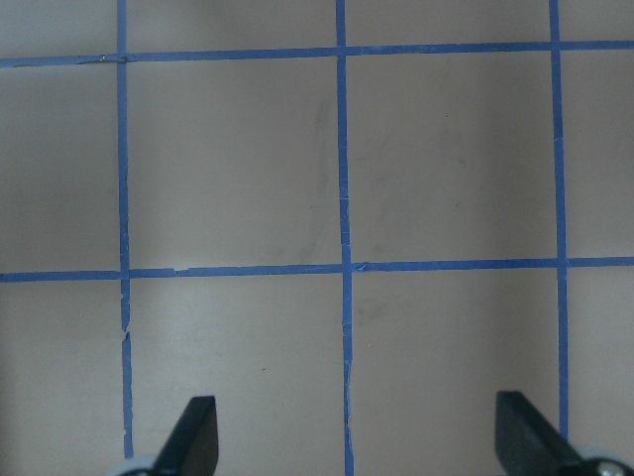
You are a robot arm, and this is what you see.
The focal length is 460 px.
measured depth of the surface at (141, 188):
506 mm
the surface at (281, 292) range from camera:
506 mm
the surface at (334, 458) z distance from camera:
507 mm
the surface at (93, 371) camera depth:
506 mm
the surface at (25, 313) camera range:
506 mm
